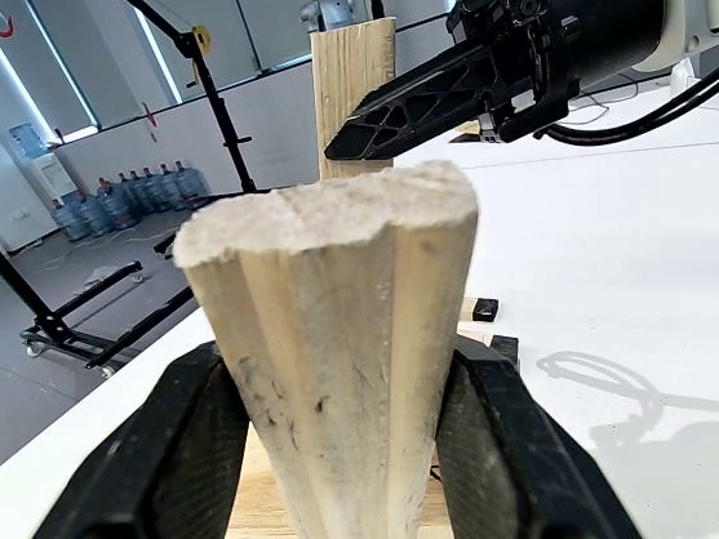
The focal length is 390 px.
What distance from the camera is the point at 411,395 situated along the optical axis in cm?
7.2

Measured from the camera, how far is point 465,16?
0.567ft

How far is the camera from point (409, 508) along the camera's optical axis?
97 millimetres

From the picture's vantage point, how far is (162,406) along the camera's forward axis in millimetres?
61

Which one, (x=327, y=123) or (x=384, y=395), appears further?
(x=327, y=123)

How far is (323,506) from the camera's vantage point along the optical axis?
87 millimetres

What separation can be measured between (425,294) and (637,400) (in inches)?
10.64

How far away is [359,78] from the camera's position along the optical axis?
0.181 meters

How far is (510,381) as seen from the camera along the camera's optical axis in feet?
0.220

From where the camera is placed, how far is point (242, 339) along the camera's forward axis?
6.4cm

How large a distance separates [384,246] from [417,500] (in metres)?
0.077

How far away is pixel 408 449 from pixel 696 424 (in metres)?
0.251

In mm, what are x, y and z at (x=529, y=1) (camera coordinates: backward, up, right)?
(-160, 100, 64)

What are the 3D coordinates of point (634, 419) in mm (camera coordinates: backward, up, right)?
(-243, -95, 173)

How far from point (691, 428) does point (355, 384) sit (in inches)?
10.58

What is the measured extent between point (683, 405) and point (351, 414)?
0.903ft

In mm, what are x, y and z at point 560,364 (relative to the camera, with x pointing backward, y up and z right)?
(-292, -71, 151)

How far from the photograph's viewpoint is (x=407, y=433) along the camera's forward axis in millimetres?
77

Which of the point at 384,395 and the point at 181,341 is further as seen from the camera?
the point at 181,341

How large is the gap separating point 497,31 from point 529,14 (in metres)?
0.012

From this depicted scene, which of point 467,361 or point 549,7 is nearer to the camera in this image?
point 467,361

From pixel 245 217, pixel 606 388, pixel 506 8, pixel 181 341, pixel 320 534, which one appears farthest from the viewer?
pixel 181 341

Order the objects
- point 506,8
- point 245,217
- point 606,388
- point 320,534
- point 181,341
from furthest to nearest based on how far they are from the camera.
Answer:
point 181,341, point 606,388, point 506,8, point 320,534, point 245,217
